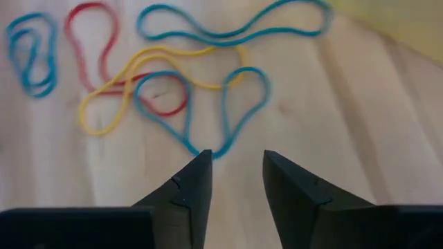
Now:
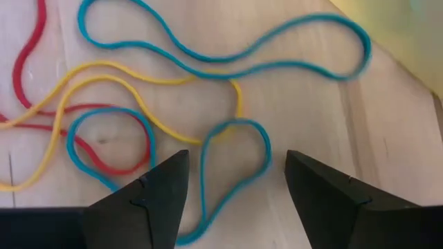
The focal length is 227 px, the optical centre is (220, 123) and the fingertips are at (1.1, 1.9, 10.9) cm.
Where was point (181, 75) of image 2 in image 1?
[204, 47]
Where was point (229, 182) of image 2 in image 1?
[243, 112]
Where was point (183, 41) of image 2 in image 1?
[203, 27]
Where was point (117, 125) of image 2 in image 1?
[165, 85]
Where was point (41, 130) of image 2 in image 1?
[116, 94]
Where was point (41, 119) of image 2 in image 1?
[116, 87]
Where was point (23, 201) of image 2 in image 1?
[107, 141]
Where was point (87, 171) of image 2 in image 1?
[147, 116]
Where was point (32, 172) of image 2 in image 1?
[112, 121]
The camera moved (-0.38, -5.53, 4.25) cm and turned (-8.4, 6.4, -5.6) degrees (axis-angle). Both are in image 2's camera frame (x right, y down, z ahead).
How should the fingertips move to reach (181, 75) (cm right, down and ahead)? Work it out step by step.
Match in image 1: (204, 47)
Lens distortion: small
Corrected for the turn = (204, 47) rotated by (8.4, -6.4, 5.6) degrees = (186, 4)
Parallax in y = 4 − 75 = -71 px
Pixels from centre = 4 − 123 = -119 px
Depth = (focal length × move down − pixels from centre × move ahead) ÷ parallax = (227 × (-5.53) − (-119) × 4.25) ÷ (-71) = (-1255.31 − (-505.75)) ÷ (-71) = -749.56 ÷ (-71) = 10.6 cm
Right of the camera = (x − centre x) × depth ÷ focal length = (181 − 220) × 10.6 ÷ 227 = -1.8 cm
Down from the camera = (y − centre y) × depth ÷ focal length = (75 − 123) × 10.6 ÷ 227 = -2.2 cm
From the fingertips = (right, down, depth) − fingertips = (-1.8, -2.2, 10.6) − (1.1, 1.9, 10.9) = (-2.9, -4.1, -0.3) cm
If I closed now, would that point be between the fingertips? no
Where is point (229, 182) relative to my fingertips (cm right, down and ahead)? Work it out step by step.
Match in image 1: (243, 112)
Lens distortion: small
Corrected for the turn = (243, 112) rotated by (8.4, -6.4, 5.6) degrees = (220, 79)
Parallax in y = 79 − 182 = -103 px
Pixels from centre = 79 − 123 = -44 px
Depth = (focal length × move down − pixels from centre × move ahead) ÷ parallax = (227 × (-5.53) − (-44) × 4.25) ÷ (-103) = (-1255.31 − (-187)) ÷ (-103) = -1068.31 ÷ (-103) = 10.4 cm
Right of the camera = (x − centre x) × depth ÷ focal length = (229 − 220) × 10.4 ÷ 227 = 0.4 cm
Down from the camera = (y − centre y) × depth ÷ focal length = (182 − 123) × 10.4 ÷ 227 = 2.7 cm
From the fingertips = (right, down, depth) − fingertips = (0.4, 2.7, 10.4) − (1.1, 1.9, 10.9) = (-0.7, 0.8, -0.5) cm
If I closed now, would that point be between the fingertips? yes
